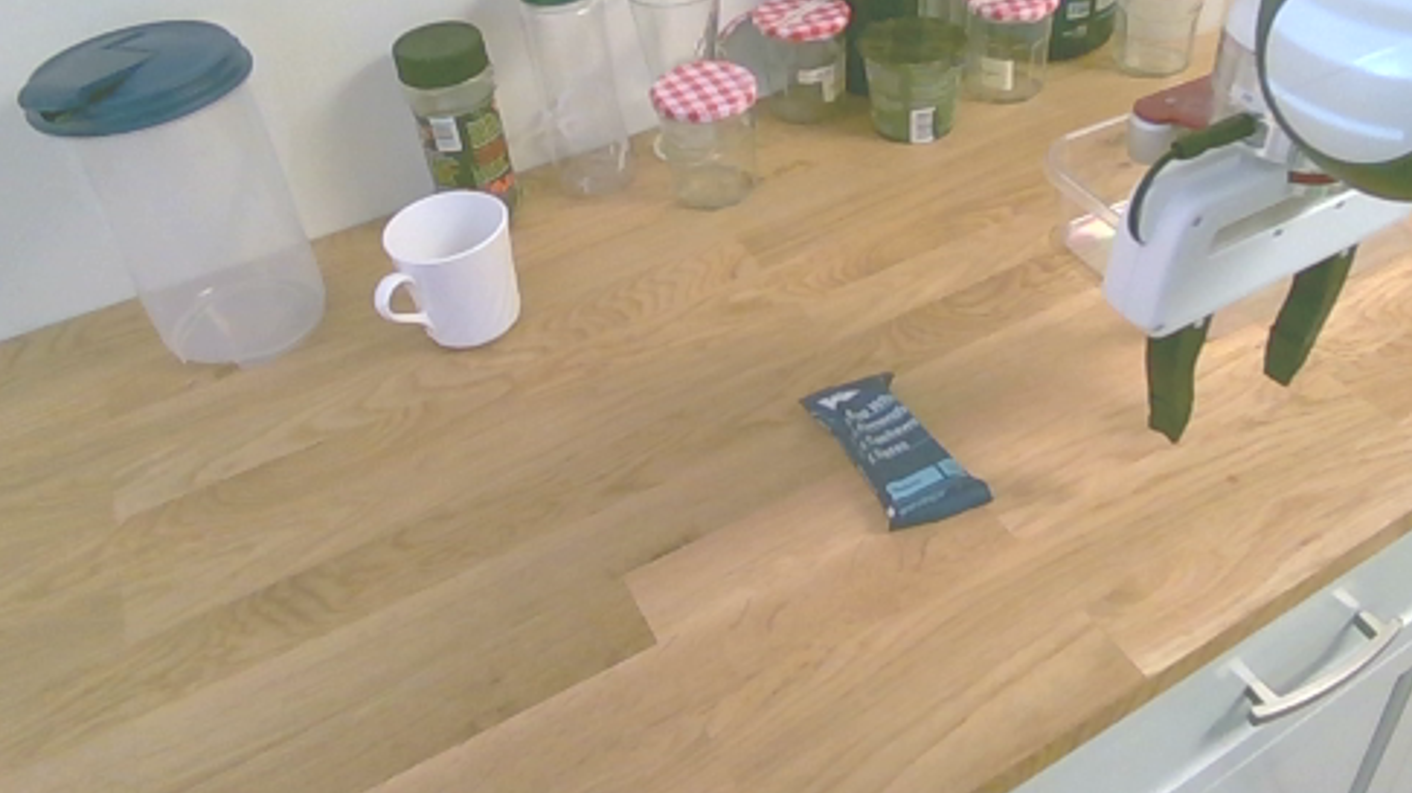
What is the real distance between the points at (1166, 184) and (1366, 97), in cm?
13.7
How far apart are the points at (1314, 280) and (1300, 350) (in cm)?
4.5
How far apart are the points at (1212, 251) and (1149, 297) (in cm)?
3.6
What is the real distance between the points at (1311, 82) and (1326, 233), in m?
0.211
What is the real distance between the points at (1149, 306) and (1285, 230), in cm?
8.4
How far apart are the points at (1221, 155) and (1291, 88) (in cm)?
12.3
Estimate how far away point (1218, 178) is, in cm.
50.2
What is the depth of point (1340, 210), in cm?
56.0
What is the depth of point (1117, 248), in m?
0.527
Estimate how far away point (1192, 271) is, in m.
0.516
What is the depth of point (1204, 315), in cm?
55.4
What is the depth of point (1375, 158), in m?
0.375
